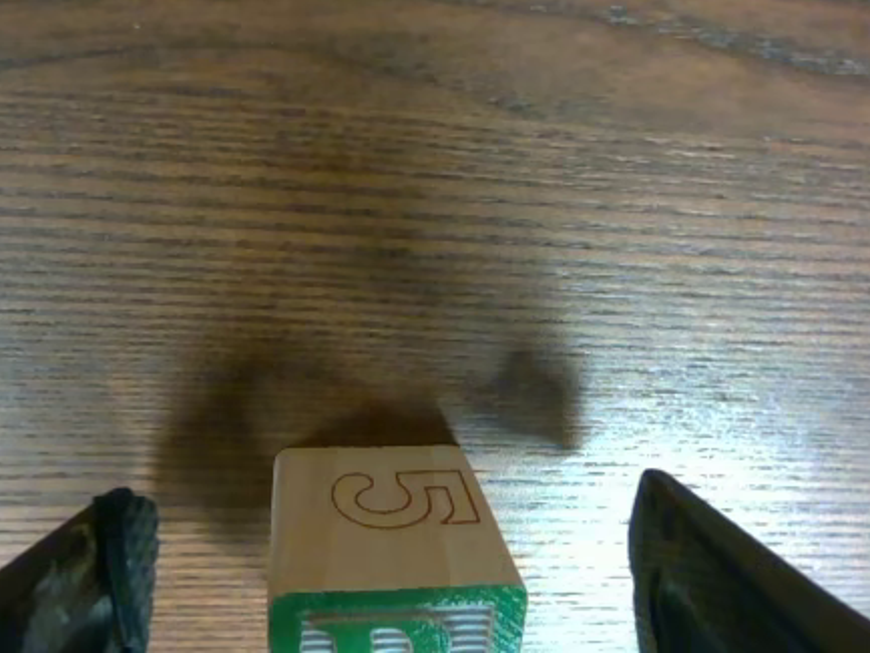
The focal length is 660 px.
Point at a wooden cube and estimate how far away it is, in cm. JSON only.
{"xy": [394, 573], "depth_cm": 7.6}
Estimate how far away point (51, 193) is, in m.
0.087
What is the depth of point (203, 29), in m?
0.082
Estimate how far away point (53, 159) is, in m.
0.085
